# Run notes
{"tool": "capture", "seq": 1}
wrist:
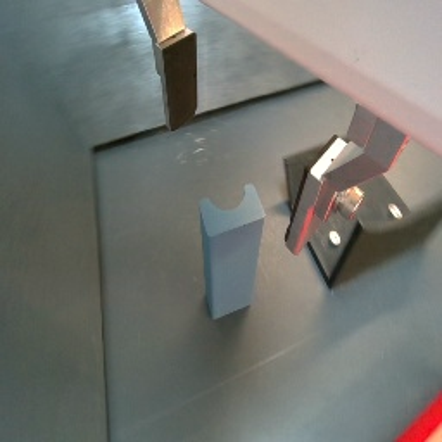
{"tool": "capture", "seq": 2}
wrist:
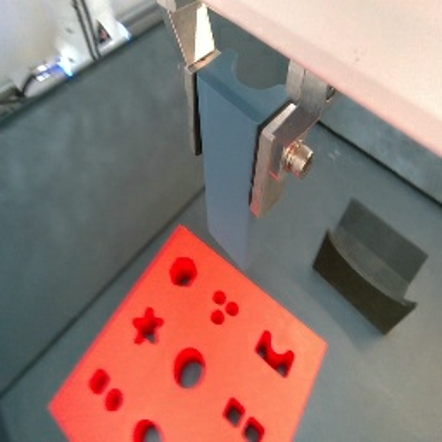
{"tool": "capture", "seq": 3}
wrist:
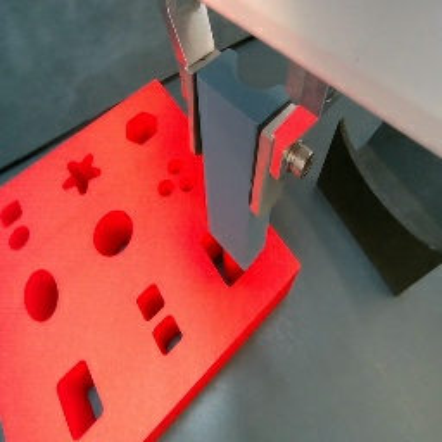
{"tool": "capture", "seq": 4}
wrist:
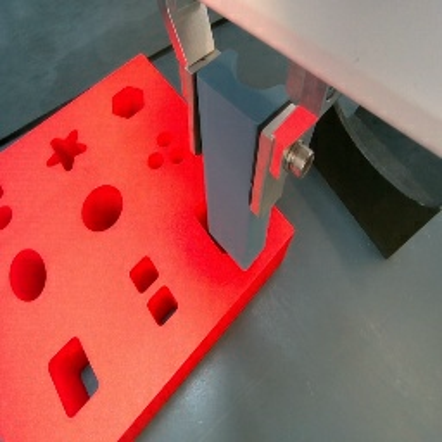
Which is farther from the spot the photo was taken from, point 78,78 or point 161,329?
point 78,78
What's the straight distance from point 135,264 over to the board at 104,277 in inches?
1.0
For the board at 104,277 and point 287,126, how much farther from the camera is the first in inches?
4.1
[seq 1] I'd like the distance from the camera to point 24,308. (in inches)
7.6
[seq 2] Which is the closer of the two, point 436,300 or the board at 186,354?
board at 186,354
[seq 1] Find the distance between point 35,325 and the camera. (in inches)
7.6
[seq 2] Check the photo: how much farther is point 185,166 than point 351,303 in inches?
3.0
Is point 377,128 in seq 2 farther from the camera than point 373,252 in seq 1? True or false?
true
